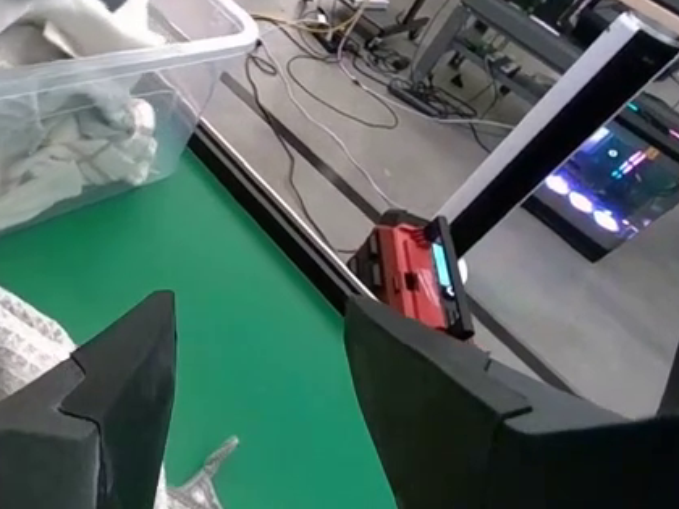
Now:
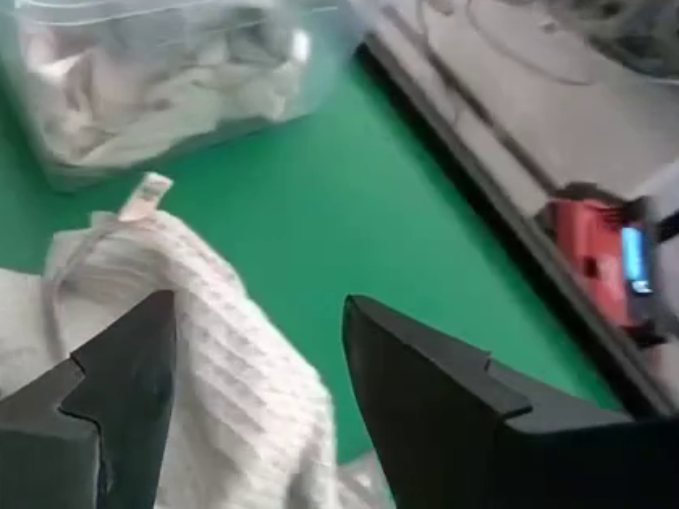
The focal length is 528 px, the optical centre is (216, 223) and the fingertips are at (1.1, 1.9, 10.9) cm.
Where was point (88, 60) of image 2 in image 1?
out of view
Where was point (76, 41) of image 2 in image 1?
out of view
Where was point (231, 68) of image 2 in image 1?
[84, 143]
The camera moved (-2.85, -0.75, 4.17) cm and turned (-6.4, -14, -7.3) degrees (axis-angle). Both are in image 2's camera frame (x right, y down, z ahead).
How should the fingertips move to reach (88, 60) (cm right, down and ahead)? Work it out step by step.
Same point in image 1: out of view, so can't triangulate
Depth by eye ≈ 23.3 cm
Right of the camera = (x - centre x) × depth / focal length = (88 - 216) × 23.3 / 528 = -5.6 cm
Down from the camera = (y - centre y) × depth / focal length = (60 - 223) × 23.3 / 528 = -7.2 cm
From the fingertips = (right, down, depth) - fingertips = (-5.6, -7.2, 23.3) - (1.1, 1.9, 10.9) = (-6.7, -9.1, 12.4) cm
Is that point where the fingertips would close? no
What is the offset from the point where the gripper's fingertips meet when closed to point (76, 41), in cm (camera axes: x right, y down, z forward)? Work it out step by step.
Same point in image 1: out of view, so can't triangulate
Depth by eye ≈ 21.9 cm
Right of the camera = (x - centre x) × depth / focal length = (76 - 216) × 21.9 / 528 = -5.8 cm
Down from the camera = (y - centre y) × depth / focal length = (41 - 223) × 21.9 / 528 = -7.5 cm
From the fingertips = (right, down, depth) - fingertips = (-5.8, -7.5, 21.9) - (1.1, 1.9, 10.9) = (-6.9, -9.4, 11.0) cm
Is that point where the fingertips would close? no
